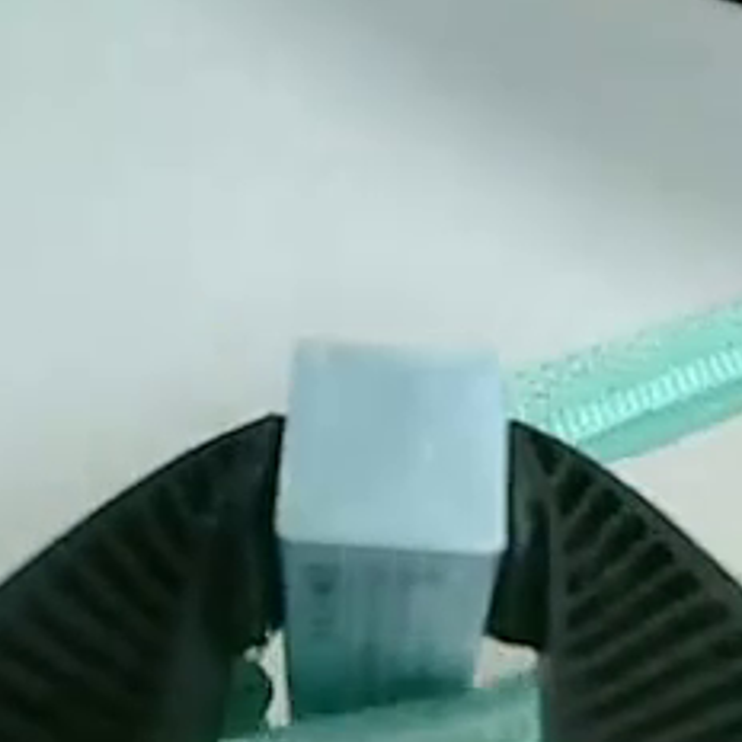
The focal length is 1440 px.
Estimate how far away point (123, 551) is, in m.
0.112
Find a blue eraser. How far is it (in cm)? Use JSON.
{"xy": [388, 487], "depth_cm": 12.3}
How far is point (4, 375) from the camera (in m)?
0.422
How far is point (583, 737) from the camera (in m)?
0.094
